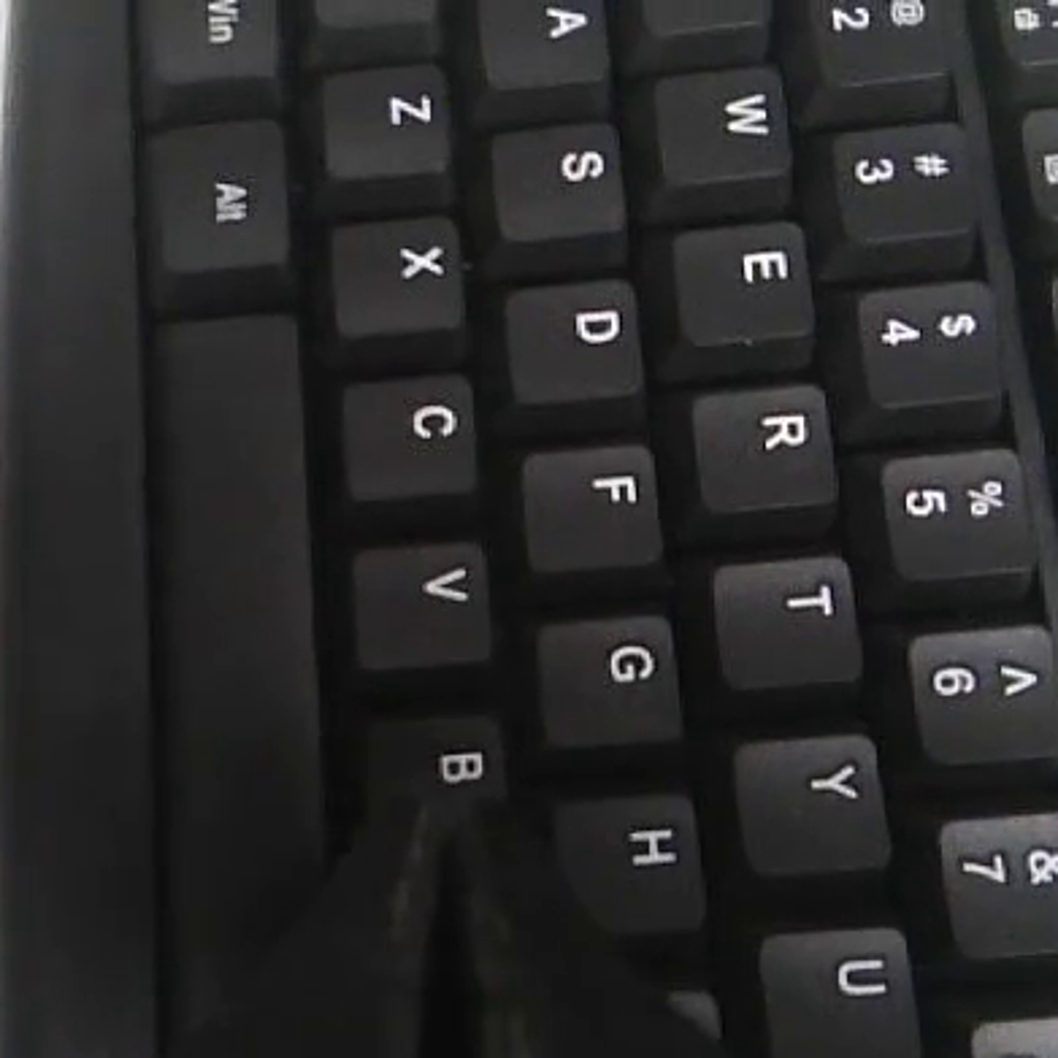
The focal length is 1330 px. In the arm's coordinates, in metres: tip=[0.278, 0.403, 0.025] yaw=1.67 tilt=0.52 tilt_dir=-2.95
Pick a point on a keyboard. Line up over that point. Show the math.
Keyboard: pixel (715, 434)
Where the gripper would land: (448, 955)
Offset right in the image ≈ 0.029 m
Offset up in the image ≈ 0.054 m
Image right, in the arm's axes = (cos(yaw), sin(yaw)) = (cos(1.67), sin(1.67)) = (-0.099, 0.995)
Image up, in the arm's axes = (-sin(yaw), cos(yaw)) = (-0.995, -0.099)
Move = offset right × image right + offset up × image up = 0.029 × (-0.099, 0.995) + 0.054 × (-0.995, -0.099) = (-0.057, 0.024) m
Target = tip + move = (0.278, 0.403) + (-0.057, 0.024) = (0.221, 0.427) m
Distance to move = √((-0.057)² + 0.024²) = 0.062 m
Lined up already (within 0.02 m)? 0.062 ≥ 0.02, so no
